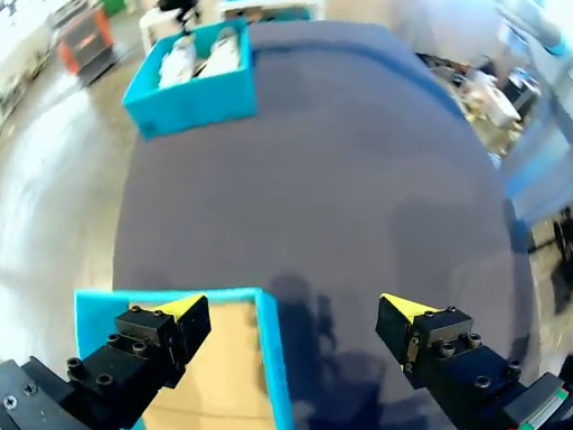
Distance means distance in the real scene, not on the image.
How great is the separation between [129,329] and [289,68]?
29.04 inches

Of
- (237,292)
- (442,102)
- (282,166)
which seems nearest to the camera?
(237,292)

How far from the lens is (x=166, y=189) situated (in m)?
0.460

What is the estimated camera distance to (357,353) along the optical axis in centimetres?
32.9

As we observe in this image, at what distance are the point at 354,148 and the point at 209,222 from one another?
33.7cm

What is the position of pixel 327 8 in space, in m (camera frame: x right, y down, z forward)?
(0.346, -1.851, 1.496)

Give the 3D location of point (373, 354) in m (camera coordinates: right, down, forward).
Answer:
(0.142, 0.234, 0.326)

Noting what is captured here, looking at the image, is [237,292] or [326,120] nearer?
[237,292]

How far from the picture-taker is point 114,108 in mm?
1825

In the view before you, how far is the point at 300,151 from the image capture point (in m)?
0.486

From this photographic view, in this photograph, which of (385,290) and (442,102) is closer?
(385,290)

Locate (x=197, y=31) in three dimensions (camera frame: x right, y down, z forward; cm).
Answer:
(-29.8, -59.1, 55.9)

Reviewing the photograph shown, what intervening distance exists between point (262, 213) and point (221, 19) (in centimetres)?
174.9

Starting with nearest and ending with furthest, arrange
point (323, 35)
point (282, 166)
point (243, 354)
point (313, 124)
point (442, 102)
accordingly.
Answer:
point (243, 354)
point (282, 166)
point (313, 124)
point (442, 102)
point (323, 35)

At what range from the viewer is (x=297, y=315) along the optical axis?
0.360 m

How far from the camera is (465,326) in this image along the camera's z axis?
0.061 metres

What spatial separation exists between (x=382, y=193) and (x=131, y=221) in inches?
20.79

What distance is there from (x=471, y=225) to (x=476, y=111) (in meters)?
2.148

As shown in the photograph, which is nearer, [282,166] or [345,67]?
[282,166]

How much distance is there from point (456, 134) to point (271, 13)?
178.3 cm

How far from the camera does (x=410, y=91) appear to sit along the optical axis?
0.576 m

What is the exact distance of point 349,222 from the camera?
0.421m

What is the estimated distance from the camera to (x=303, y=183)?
45.5 cm
